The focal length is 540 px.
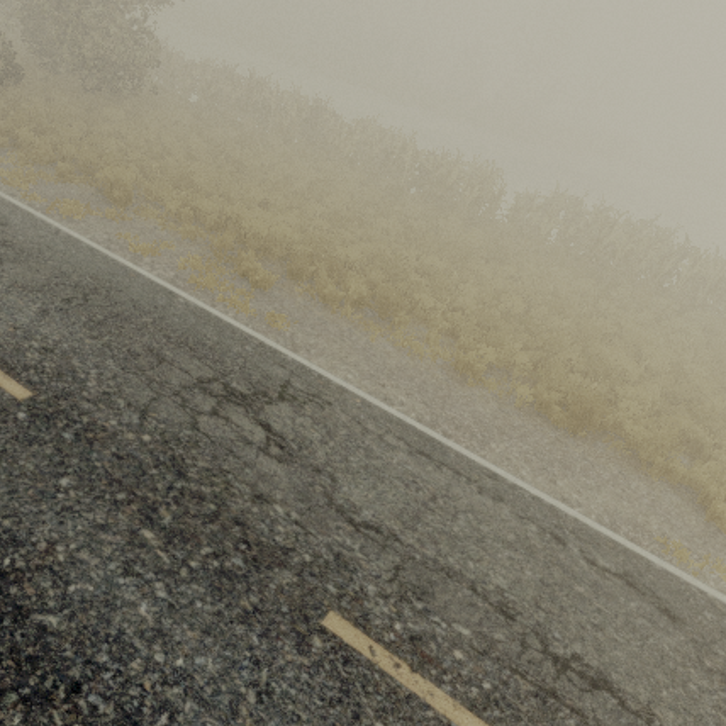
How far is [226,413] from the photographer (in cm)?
661

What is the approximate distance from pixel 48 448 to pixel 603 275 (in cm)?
1659

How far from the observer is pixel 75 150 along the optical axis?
12.5 m

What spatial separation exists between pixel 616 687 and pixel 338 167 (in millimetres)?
17493

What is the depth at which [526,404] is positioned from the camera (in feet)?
30.7

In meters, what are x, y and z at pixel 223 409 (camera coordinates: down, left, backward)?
(0.61, 1.78, -6.65)

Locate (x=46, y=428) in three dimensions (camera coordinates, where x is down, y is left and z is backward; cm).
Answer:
(71, 340, -543)

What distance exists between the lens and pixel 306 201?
1505cm

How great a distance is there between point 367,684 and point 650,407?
27.1 ft

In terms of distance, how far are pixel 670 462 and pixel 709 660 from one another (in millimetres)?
3733

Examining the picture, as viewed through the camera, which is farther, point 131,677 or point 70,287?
point 70,287

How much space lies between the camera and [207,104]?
918 inches

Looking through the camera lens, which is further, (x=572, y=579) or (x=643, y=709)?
(x=572, y=579)

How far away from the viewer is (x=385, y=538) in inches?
222

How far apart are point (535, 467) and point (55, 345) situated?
6862 mm

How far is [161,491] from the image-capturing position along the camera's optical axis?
5209mm

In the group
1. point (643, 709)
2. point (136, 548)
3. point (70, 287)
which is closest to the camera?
point (136, 548)

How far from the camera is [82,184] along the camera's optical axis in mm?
12472

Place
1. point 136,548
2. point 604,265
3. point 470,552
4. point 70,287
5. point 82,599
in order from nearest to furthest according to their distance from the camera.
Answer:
point 82,599 < point 136,548 < point 470,552 < point 70,287 < point 604,265

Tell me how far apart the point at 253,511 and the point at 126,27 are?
1911 centimetres

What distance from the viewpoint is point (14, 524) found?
438 centimetres

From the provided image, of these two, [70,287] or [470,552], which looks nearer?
[470,552]

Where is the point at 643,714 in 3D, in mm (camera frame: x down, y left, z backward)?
(3144, -2471, -4835)
